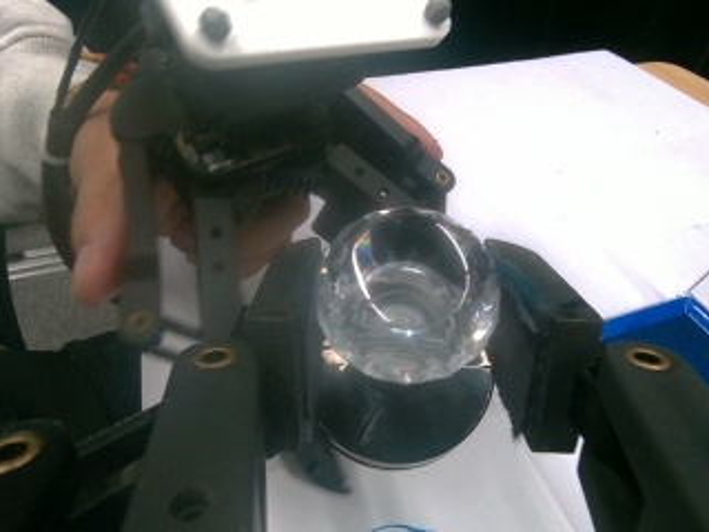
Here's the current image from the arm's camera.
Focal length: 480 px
Check which of pixel (610,36) and pixel (422,260) is farther from the camera.
pixel (610,36)

Check which of pixel (446,78) and pixel (557,451) is farther from the camera.
pixel (446,78)

Check which of pixel (570,309) and pixel (499,251) is farther from the camera.
pixel (499,251)

Report the depth value at pixel (375,486). In centimeters, please. No need to be exact. Write numbers in words.
nineteen centimetres

Tell me the distance between pixel (570,309) and pixel (422,260). In centimeters, please. No need to be exact. Write numbers in words.
three centimetres

From pixel (557,451), how far is pixel (610,36) in centimeters? No need to be exact. Write numbers in words.
one hundred forty-seven centimetres

